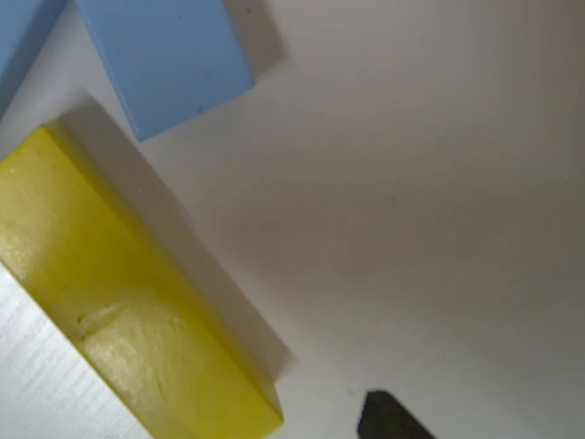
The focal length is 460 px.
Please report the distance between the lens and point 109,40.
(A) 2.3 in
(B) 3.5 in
(B)

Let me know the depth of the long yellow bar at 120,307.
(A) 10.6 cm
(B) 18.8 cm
(A)

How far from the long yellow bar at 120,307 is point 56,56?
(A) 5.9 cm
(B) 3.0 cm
(A)

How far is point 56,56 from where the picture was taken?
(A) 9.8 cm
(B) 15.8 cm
(A)

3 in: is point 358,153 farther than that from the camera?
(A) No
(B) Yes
(B)

